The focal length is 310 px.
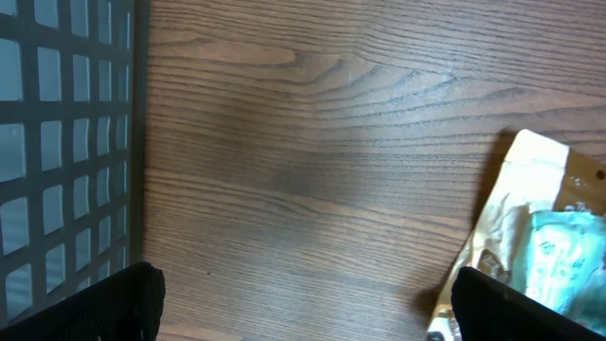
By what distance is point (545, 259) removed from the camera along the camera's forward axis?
0.219m

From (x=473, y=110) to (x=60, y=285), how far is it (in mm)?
320

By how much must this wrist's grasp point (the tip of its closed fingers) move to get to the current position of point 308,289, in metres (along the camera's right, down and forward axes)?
(0.005, 0.082, 0.206)

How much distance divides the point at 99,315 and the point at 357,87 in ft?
0.769

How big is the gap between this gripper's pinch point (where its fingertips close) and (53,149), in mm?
160

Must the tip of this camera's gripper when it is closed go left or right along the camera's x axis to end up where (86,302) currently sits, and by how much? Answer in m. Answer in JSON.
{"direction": "left", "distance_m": 0.048}

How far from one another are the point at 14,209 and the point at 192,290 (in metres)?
0.198

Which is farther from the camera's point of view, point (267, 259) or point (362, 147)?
point (267, 259)

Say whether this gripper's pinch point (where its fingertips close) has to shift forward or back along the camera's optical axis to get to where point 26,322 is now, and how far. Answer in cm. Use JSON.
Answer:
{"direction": "back", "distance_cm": 3.6}

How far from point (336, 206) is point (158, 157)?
0.566 feet

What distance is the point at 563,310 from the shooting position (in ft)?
0.727

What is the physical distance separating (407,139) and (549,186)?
0.112 m

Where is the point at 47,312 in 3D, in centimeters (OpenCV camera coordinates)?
(-5.3, 2.9, 6.3)

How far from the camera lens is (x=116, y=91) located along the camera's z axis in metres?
0.218

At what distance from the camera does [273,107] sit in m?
0.269

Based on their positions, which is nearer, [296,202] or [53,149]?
[53,149]

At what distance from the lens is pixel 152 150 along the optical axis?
11.28 inches

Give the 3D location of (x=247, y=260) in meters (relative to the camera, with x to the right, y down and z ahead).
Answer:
(-0.056, 0.088, 0.301)

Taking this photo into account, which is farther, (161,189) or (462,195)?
(161,189)

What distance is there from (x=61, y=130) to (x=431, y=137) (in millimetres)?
261

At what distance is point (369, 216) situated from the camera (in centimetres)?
28.1

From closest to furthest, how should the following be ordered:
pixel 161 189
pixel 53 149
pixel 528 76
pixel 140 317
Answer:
pixel 140 317, pixel 53 149, pixel 528 76, pixel 161 189

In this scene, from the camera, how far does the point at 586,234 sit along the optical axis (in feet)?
0.707

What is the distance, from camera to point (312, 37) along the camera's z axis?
254 mm

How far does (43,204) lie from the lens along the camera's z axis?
0.164 metres

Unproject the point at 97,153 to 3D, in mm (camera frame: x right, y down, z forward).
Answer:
(-139, -12, 204)

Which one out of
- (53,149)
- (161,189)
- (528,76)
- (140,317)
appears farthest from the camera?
(161,189)
